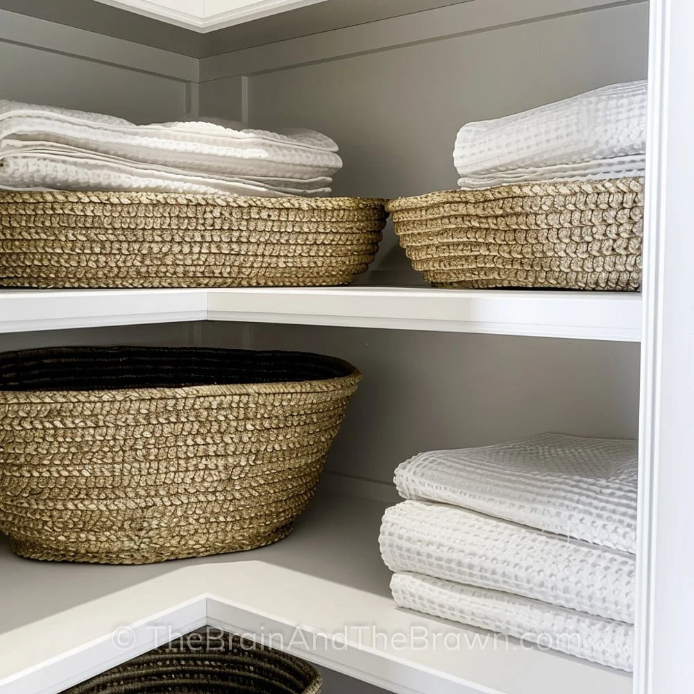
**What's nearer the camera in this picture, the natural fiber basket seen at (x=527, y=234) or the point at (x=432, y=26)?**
The natural fiber basket seen at (x=527, y=234) is nearer the lens.

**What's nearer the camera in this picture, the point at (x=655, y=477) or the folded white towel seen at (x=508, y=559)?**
The point at (x=655, y=477) is nearer the lens.

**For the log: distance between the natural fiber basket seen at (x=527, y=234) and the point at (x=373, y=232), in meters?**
Around 0.358 m, point to point.

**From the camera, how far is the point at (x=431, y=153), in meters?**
Approximately 1.897 m.

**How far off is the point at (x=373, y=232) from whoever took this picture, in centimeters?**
I'd estimate 175.8 cm.

